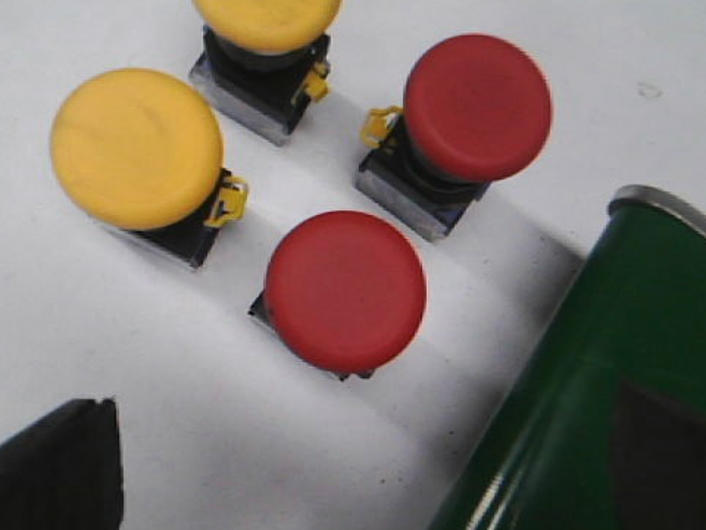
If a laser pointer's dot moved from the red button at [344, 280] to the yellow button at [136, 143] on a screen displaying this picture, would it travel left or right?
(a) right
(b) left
b

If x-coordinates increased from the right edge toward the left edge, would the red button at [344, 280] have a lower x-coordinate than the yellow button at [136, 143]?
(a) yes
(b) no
a

